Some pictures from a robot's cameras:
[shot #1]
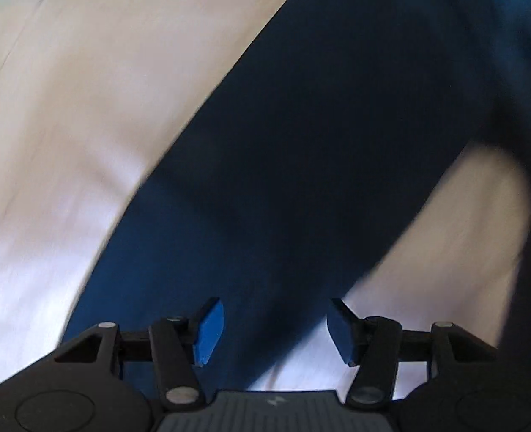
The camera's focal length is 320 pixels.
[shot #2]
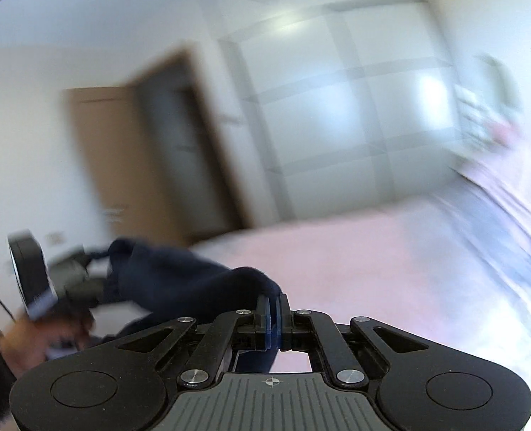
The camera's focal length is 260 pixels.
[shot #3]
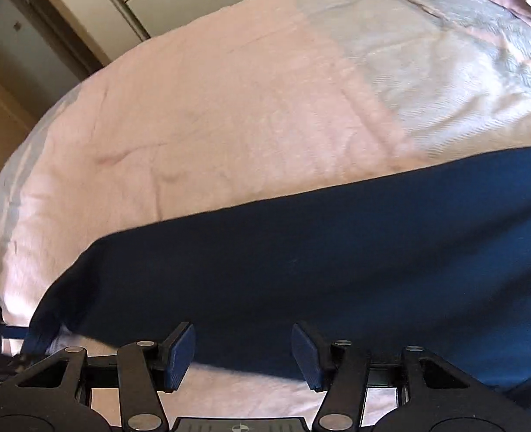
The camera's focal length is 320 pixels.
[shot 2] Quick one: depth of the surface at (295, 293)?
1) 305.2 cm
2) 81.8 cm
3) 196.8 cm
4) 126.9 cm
2
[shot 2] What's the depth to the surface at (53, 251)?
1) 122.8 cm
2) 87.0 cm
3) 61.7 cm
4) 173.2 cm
1
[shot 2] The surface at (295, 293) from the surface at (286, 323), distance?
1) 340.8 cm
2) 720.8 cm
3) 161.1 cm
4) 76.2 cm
4
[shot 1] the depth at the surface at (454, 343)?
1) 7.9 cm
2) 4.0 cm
1
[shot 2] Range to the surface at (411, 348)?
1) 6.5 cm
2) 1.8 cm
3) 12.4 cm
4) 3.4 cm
1
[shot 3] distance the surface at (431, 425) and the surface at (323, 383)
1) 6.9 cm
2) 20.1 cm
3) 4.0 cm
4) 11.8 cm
3
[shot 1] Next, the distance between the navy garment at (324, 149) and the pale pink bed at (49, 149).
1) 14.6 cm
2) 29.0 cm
2
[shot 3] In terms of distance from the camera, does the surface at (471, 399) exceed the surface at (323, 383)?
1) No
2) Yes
1
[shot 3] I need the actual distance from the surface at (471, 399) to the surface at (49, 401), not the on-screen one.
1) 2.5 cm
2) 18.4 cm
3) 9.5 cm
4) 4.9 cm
3
